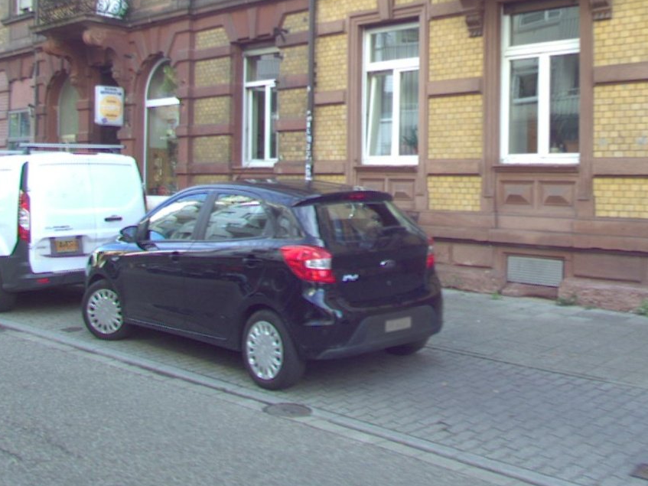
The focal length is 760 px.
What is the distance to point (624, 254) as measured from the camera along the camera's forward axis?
8485mm

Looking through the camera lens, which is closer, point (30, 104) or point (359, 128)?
point (359, 128)

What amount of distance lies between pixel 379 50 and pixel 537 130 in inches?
117

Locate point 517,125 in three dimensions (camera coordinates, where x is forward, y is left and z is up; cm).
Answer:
(1021, -267, 156)

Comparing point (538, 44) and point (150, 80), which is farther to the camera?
point (150, 80)

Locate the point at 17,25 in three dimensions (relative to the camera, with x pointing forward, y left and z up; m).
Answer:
(19.32, 7.53, 5.27)

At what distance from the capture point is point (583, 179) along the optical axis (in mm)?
8891

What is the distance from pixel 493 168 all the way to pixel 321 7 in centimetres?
412

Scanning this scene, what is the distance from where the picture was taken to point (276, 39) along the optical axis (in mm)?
12709

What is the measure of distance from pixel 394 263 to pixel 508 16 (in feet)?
17.2

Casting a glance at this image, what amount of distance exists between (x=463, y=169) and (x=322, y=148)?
2795 millimetres

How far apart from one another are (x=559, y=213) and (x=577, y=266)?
2.25 feet

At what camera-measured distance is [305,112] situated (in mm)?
12272

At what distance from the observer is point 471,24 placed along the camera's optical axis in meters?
9.79

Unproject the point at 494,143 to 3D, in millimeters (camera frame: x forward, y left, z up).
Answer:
(9753, -2238, 1257)

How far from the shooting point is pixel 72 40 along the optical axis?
1654 cm

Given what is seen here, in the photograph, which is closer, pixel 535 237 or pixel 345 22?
pixel 535 237

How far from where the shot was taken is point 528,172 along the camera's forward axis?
30.8 ft

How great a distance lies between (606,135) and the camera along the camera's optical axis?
8.66m

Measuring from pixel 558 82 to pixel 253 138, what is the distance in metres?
6.14

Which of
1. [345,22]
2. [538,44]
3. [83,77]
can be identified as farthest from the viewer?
[83,77]

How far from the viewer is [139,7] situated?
601 inches

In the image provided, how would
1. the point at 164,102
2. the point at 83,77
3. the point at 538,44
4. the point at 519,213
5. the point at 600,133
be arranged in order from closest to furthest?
the point at 600,133 < the point at 519,213 < the point at 538,44 < the point at 164,102 < the point at 83,77
